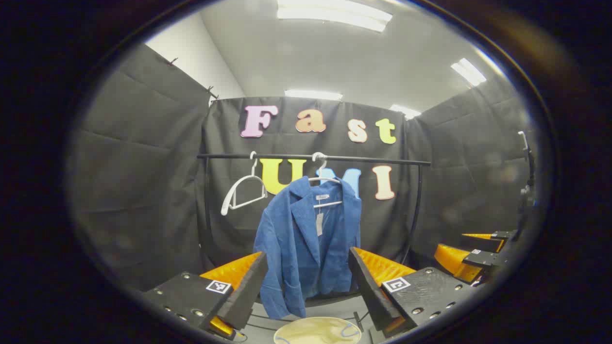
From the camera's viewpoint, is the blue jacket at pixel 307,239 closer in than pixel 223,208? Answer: No
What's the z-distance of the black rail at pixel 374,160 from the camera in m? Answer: 0.554
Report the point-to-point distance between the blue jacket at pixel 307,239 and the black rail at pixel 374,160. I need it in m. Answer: 0.402
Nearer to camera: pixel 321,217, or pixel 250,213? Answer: pixel 321,217
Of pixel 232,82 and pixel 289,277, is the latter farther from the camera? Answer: No
